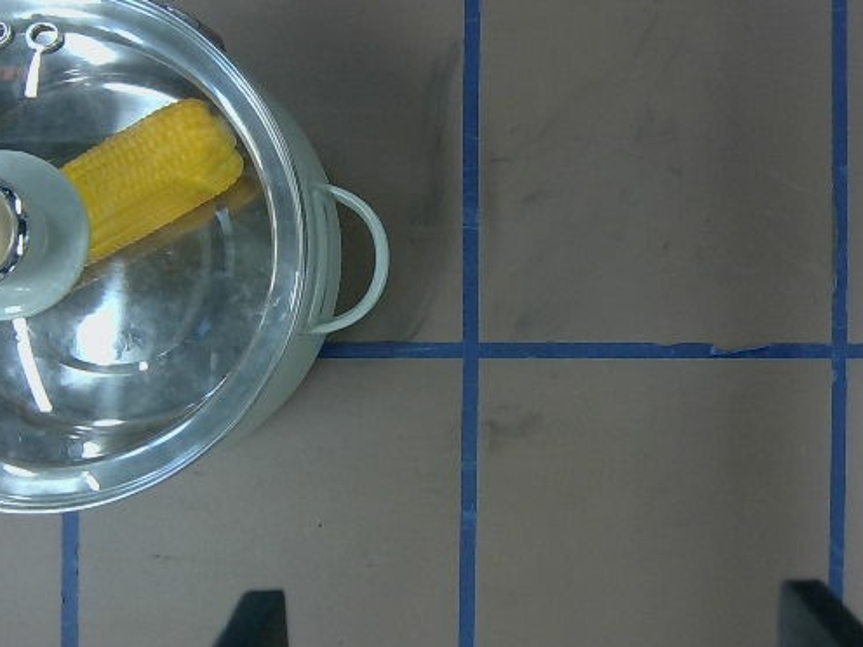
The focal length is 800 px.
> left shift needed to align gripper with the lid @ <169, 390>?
yes
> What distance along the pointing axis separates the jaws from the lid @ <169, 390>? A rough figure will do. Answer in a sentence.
Projected onto the approach axis, the distance from the fingertips to the lid @ <169, 390> comes to 11 in.
